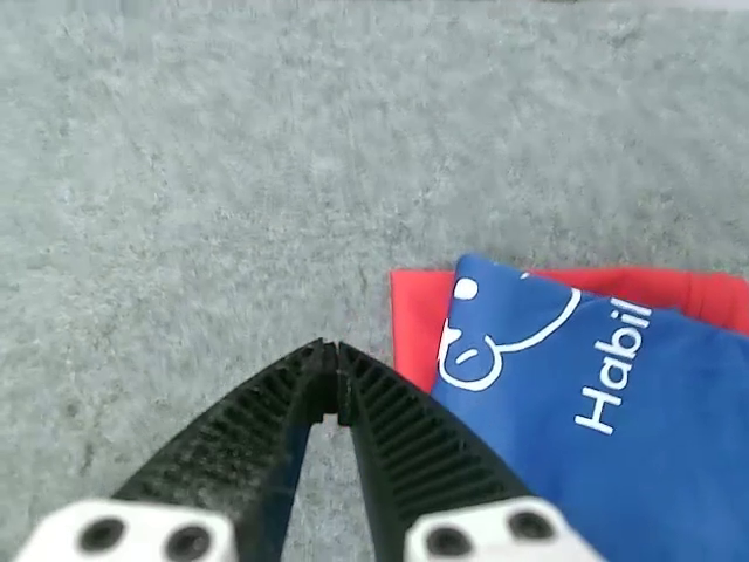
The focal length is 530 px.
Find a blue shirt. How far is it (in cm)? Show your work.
Position in the image: (612, 401)
Opposite edges: (572, 523), (633, 304)
Span in the image = √((633 - 572)² + (523 - 304)²) = 227 px
Real span ≈ 9.6 cm
Distance from the camera = focal length × real span / span in the image = 530 × 9.6 / 227 = 22.4 cm
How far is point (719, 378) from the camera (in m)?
0.229
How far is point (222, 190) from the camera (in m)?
0.291
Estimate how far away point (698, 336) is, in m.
0.233
